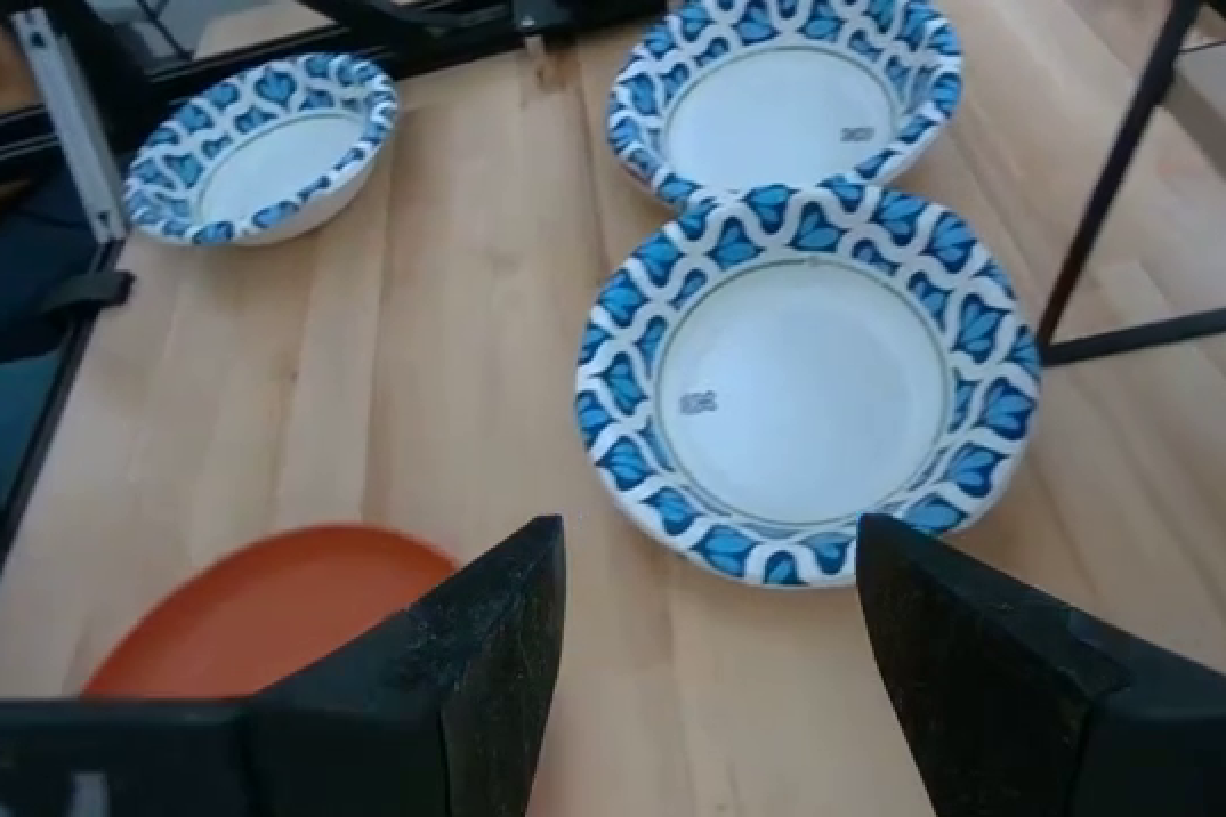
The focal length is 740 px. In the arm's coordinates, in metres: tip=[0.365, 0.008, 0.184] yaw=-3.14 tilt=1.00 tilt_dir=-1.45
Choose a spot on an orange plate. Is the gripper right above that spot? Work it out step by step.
Orange plate: pixel (286, 601)
Going straight down, the gripper lands at: (778, 776)
Error right in the image: about -0.204 m
Error up in the image: about 0.073 m
Image right, in the arm's axes = (cos(yaw), sin(yaw)) = (cos(-3.14), sin(-3.14)) = (-1.000, -0.002)
Image up, in the arm's axes = (-sin(yaw), cos(yaw)) = (0.002, -1.000)
Move = error right * image right + error up * image up = -0.204 * (-1.000, -0.002) + 0.073 * (0.002, -1.000) = (0.204, -0.073) m
Target = tip + move = (0.365, 0.008) + (0.204, -0.073) = (0.569, -0.065) m
Distance to move = sqrt(0.204^2 + (-0.073)^2) = 0.217 m
Lined up (within 0.02 m)? 0.217 >= 0.02, so no
